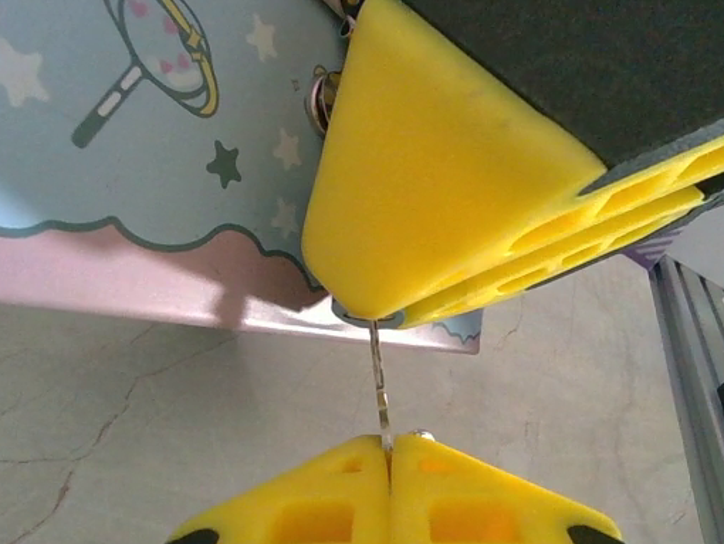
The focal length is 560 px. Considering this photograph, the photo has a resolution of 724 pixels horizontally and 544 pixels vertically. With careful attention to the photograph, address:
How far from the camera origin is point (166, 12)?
0.286 ft

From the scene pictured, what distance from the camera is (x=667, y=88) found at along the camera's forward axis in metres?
0.06

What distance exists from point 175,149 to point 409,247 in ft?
0.14

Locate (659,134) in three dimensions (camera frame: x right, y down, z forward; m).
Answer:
(0.033, -0.015, 0.060)

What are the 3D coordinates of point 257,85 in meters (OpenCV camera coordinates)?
(-0.019, -0.033, 0.100)

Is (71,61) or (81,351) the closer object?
(71,61)

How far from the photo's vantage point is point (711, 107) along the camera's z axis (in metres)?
0.06

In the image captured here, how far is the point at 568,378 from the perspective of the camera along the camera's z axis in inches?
12.43

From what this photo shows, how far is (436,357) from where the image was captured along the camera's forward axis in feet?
0.92

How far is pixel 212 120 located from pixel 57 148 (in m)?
0.03

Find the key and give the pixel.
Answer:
[381,391]

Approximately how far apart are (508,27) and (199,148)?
0.05 meters

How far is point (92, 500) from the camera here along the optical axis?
163 mm

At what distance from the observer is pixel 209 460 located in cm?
18.7

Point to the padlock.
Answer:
[344, 314]

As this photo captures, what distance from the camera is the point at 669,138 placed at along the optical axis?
5.9cm

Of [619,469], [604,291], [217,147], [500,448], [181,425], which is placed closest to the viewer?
[217,147]

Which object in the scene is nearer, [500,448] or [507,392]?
[500,448]

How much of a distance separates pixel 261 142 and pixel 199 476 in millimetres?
125
